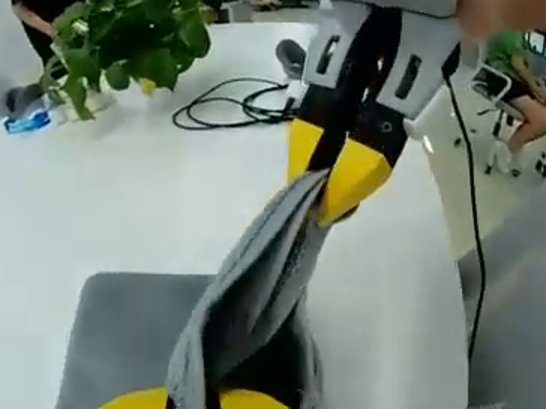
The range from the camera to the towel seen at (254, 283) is 12.0 cm.
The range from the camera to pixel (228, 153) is 49.1 cm.
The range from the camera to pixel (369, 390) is 23.0 cm.
